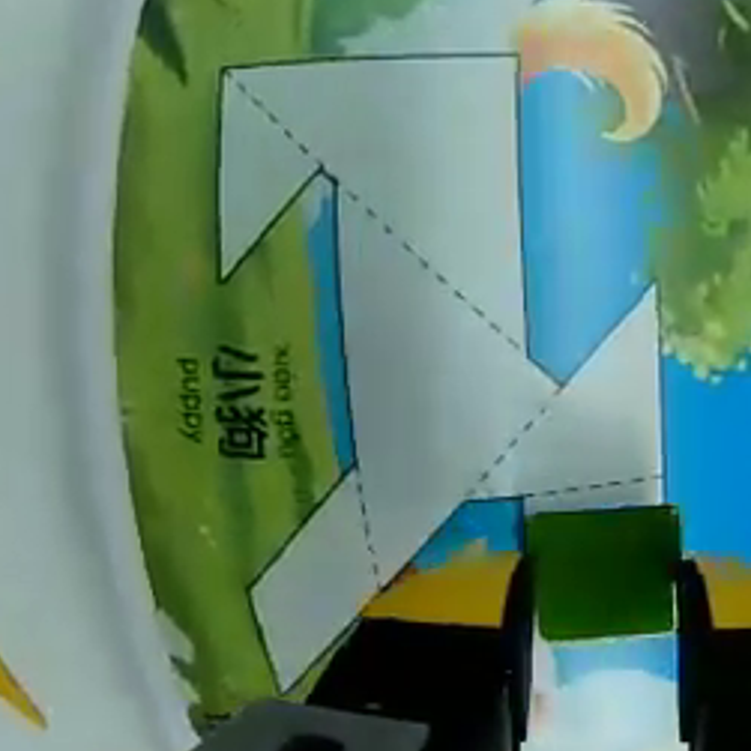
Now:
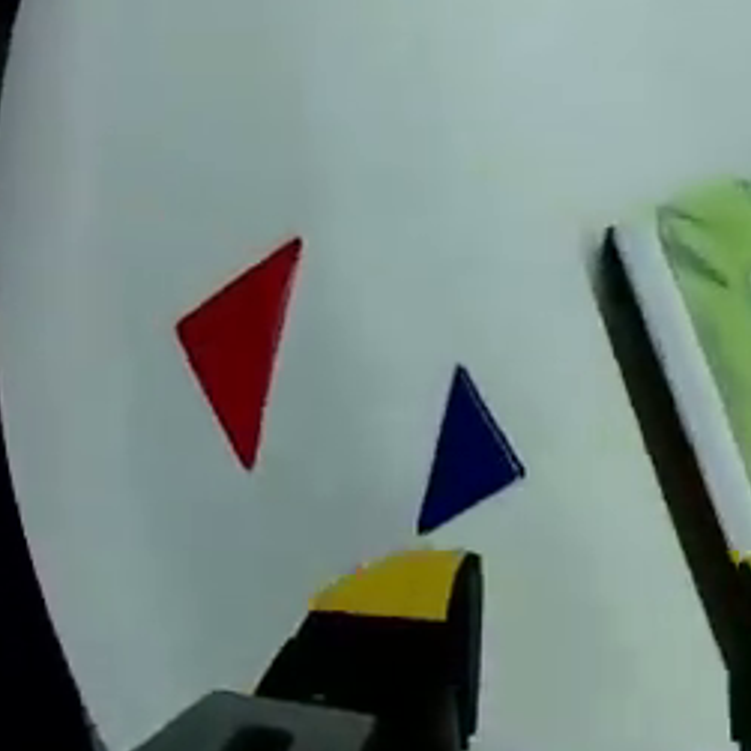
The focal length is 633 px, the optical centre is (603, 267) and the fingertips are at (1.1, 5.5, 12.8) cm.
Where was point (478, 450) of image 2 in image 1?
out of view
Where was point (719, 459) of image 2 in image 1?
[95, 319]
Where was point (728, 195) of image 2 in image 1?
out of view
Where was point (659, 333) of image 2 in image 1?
[91, 121]
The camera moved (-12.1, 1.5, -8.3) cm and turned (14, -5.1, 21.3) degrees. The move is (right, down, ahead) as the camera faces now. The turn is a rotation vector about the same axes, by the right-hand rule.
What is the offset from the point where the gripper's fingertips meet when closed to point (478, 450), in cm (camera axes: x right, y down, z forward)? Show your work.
In image 1: out of view, so can't triangulate
Depth ~ 19.9 cm
Right of the camera ~ -4.1 cm
Down from the camera ~ 6.0 cm
Offset = (right, down, depth) - fingertips = (-4.1, 6.0, 19.9) - (1.1, 5.5, 12.8) = (-5.2, 0.5, 7.1) cm
Would closing now pinch that exact spot? no
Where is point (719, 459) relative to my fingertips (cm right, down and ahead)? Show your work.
In image 1: (95, 319)
Lens distortion: too large to triangulate
Depth ~ 18.5 cm
Right of the camera ~ 3.5 cm
Down from the camera ~ 5.9 cm
Offset = (right, down, depth) - fingertips = (3.5, 5.9, 18.5) - (1.1, 5.5, 12.8) = (2.4, 0.4, 5.7) cm
Would closing now pinch that exact spot? no
